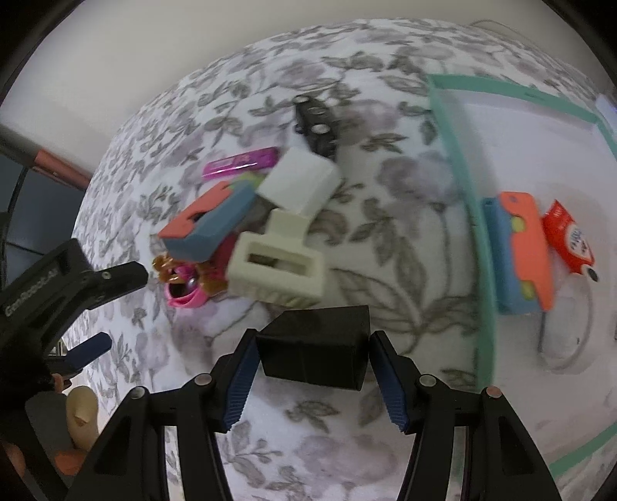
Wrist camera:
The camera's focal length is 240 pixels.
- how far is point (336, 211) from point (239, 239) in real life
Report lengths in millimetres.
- about 66 millimetres
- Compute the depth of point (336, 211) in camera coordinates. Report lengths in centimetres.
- about 15.3 centimetres
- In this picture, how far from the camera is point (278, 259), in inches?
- about 5.3 inches
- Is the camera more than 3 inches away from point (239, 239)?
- yep
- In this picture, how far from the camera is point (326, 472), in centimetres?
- about 11.7 centimetres
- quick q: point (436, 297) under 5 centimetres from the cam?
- nope
